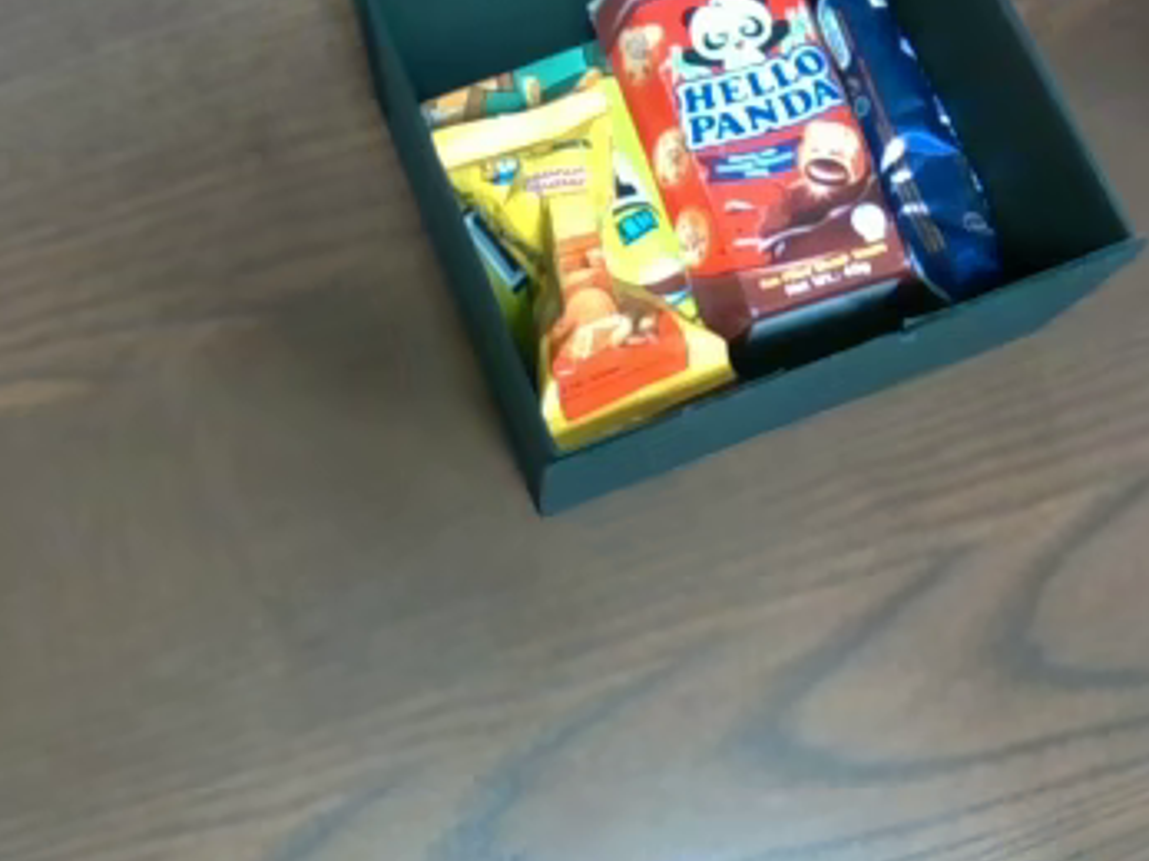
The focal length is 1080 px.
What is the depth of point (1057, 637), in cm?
38.7
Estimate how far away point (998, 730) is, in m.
0.382
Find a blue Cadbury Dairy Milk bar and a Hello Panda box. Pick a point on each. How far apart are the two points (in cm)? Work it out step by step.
Blue Cadbury Dairy Milk bar: at (932, 187), depth: about 38.0 cm
Hello Panda box: at (706, 21), depth: about 38.3 cm
Offset in the image plane: about 10.0 cm
Depth offset = 38.3 - 38.0 = 0.3 cm
Straight-line distance = sqrt(offset in the image plane^2 + depth offset^2) = sqrt(10.0^2 + 0.3^2) = 10.0 cm
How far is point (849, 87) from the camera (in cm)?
38.5
